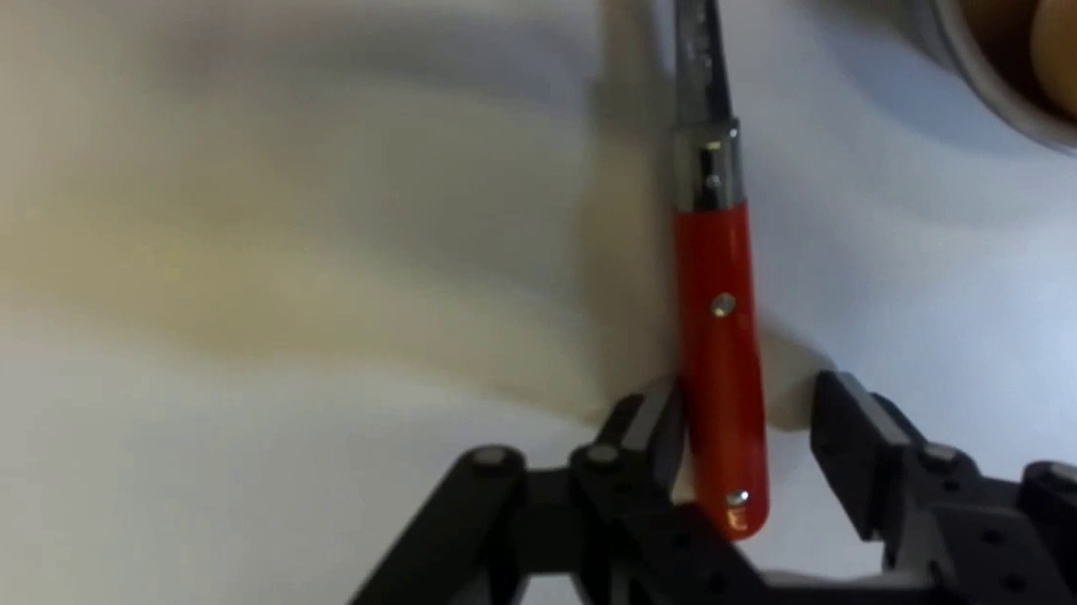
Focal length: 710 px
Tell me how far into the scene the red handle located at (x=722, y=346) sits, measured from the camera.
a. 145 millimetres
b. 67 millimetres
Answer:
a. 145 millimetres
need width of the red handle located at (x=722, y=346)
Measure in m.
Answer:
0.016 metres
